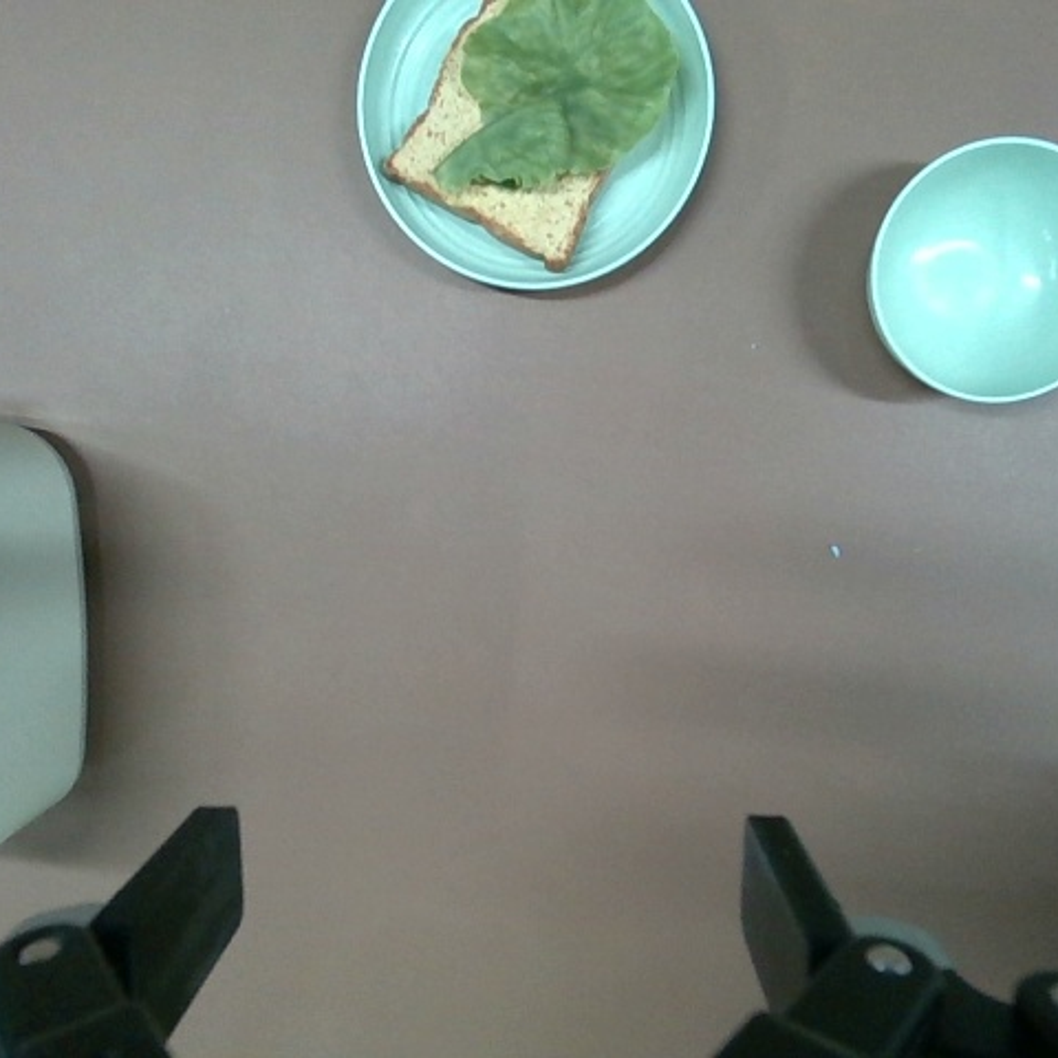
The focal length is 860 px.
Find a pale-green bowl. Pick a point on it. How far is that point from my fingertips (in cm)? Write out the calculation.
Where the fingertips would meet: at (493, 861), depth ≈ 16.4 cm
Pale-green bowl: at (1003, 263), depth ≈ 47.6 cm
Ahead = object depth − fingertip depth = 47.6 − 16.4 = 31.2 cm
Right of the fingertips ≈ 26.7 cm
Down from the fingertips ≈ -21.7 cm
Distance = √(ahead² + right² + down²) = √(31.2² + 26.7² + (-21.7)²) = 46.4 cm
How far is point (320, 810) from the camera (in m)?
0.558
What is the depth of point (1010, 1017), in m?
0.100
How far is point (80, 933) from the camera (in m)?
0.110
